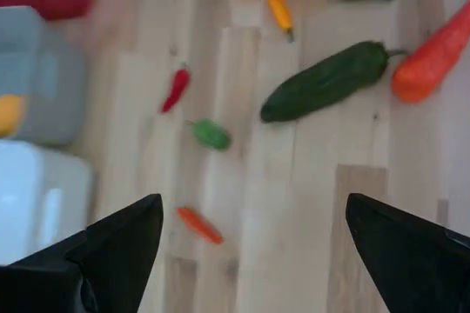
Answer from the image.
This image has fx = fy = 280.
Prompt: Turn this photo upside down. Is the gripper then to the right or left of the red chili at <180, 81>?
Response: Left

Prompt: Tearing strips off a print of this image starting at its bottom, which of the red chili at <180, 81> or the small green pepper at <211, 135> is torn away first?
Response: The small green pepper

